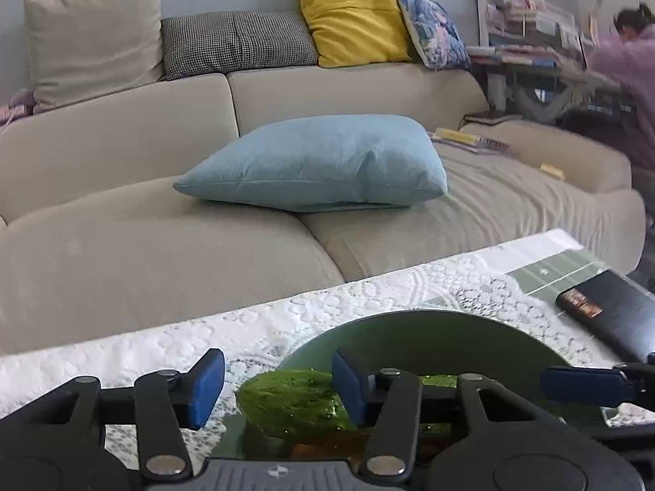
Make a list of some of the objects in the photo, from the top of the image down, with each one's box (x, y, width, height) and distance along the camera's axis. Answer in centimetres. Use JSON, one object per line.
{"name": "black checkered pillow", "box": [162, 11, 156, 69], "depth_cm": 99.8}
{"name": "desk", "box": [473, 57, 162, 67], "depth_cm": 112.3}
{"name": "light blue pillow", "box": [174, 115, 273, 98], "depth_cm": 57.3}
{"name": "green bowl", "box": [214, 310, 392, 147], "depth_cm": 24.1}

